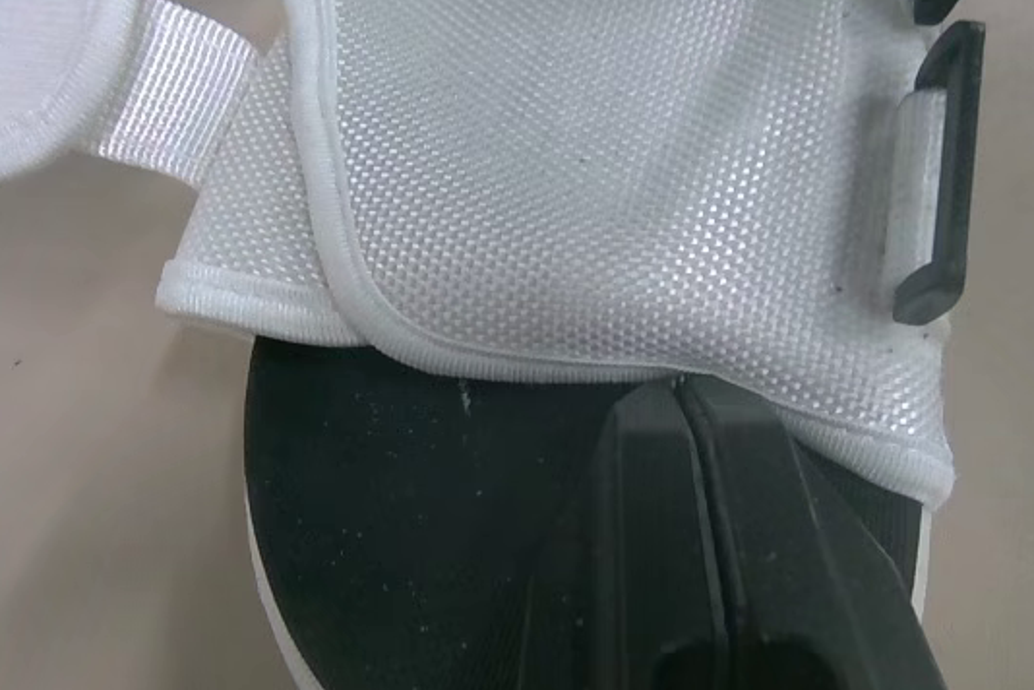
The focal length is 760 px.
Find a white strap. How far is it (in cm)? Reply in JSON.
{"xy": [173, 107], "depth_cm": 11.3}
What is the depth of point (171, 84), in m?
0.112
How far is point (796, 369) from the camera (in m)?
0.089
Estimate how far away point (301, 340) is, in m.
0.102
